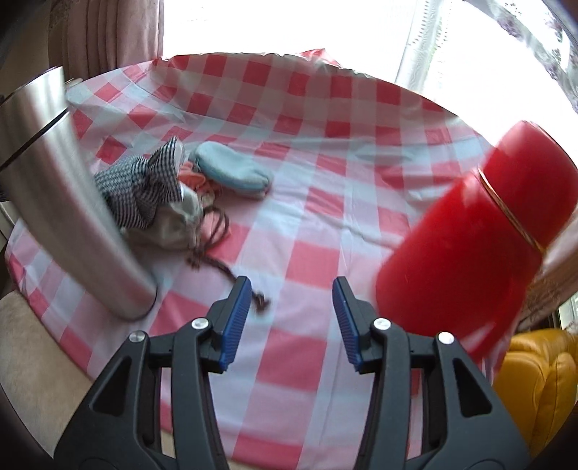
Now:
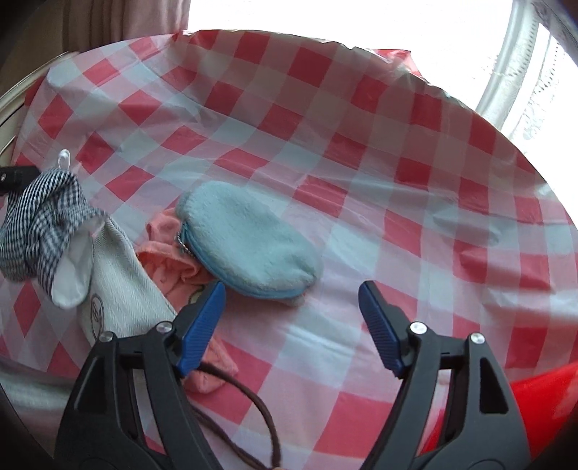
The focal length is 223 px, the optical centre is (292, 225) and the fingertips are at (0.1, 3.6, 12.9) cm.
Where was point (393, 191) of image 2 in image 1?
[322, 142]
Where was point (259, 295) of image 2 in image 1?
[238, 188]
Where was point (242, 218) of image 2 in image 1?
[226, 156]
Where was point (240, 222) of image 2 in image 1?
[225, 157]
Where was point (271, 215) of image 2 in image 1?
[241, 155]
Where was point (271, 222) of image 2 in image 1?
[241, 157]
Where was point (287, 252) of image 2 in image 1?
[251, 168]
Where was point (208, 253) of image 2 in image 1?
[211, 168]
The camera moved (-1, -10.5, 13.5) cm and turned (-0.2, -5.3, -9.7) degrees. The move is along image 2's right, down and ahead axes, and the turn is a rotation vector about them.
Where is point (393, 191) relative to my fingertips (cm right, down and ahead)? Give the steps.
Match in image 1: (322, 142)
Lens distortion: too large to triangulate
Depth ≈ 27.8 cm
Right of the camera ≈ 13.7 cm
Down from the camera ≈ -4.6 cm
From the fingertips = (right, down, depth) − fingertips = (13.7, -4.6, 27.8) − (0.1, 3.6, 12.9) = (13.6, -8.2, 14.9) cm
Between the fingers? no
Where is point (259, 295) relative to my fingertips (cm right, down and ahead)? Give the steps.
Match in image 1: (238, 188)
Lens distortion: small
Corrected for the turn = (238, 188) rotated by (0.2, 5.3, 9.7) degrees = (266, 181)
Disparity in y = 181 − 295 = -114 px
Pixels from centre = 181 − 225 = -44 px
Depth = (focal length × move down − pixels from centre × move ahead) ÷ disparity = (223 × (-10.5) − (-44) × 13.5) ÷ (-114) = (-2341.5 − (-594)) ÷ (-114) = -1747.5 ÷ (-114) = 15.3 cm
Right of the camera ≈ -2.3 cm
Down from the camera ≈ 5.1 cm
From the fingertips = (right, down, depth) − fingertips = (-2.3, 5.1, 15.3) − (0.1, 3.6, 12.9) = (-2.4, 1.5, 2.4) cm
Between the fingers? no
